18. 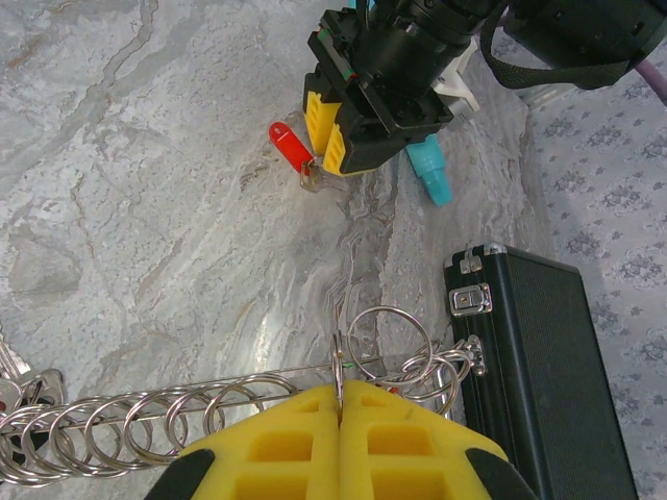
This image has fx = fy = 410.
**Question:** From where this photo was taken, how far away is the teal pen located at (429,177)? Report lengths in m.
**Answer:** Measured from the camera, the teal pen located at (429,177) is 0.418 m away.

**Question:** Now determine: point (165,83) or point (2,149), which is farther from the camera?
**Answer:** Checking point (165,83) against point (2,149), the farther from the camera turns out to be point (165,83).

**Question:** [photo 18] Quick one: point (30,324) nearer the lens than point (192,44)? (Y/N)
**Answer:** Y

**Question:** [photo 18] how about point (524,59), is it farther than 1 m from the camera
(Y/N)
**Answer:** N

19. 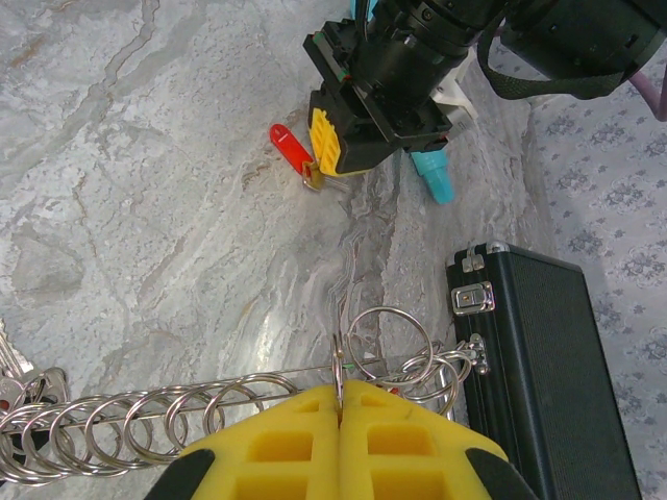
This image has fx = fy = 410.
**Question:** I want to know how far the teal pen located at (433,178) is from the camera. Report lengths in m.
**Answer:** The teal pen located at (433,178) sits 0.417 m from the camera.

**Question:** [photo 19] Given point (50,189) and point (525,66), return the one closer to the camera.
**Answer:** From the camera's viewpoint, the closer of point (50,189) and point (525,66) is point (50,189).

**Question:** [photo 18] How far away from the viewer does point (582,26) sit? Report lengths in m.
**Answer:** Looking through the camera, point (582,26) is about 0.193 m away.

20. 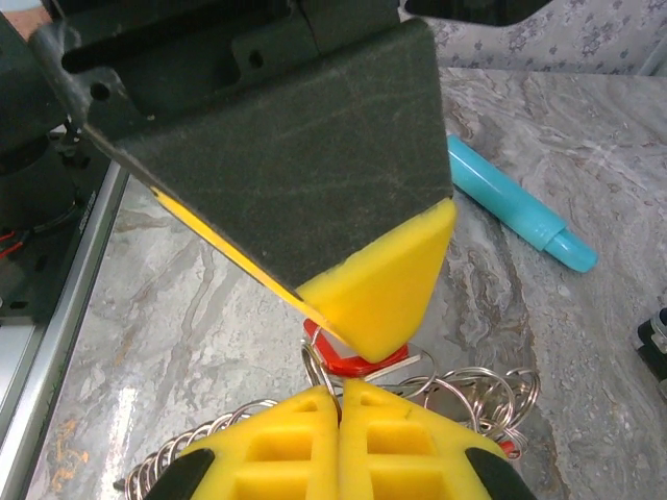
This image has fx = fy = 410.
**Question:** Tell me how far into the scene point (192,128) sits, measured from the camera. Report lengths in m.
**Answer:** Point (192,128) sits 0.061 m from the camera.

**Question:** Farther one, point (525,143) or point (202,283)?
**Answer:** When point (525,143) and point (202,283) are compared by camera distance, the farther is point (525,143).

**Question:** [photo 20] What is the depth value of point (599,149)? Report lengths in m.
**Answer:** Point (599,149) has a depth from the camera of 0.459 m.

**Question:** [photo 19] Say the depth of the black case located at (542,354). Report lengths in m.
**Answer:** The depth of the black case located at (542,354) is 0.362 m.

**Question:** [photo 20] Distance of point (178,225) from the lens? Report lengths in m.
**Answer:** Along the camera's viewing axis, point (178,225) is 0.336 m out.

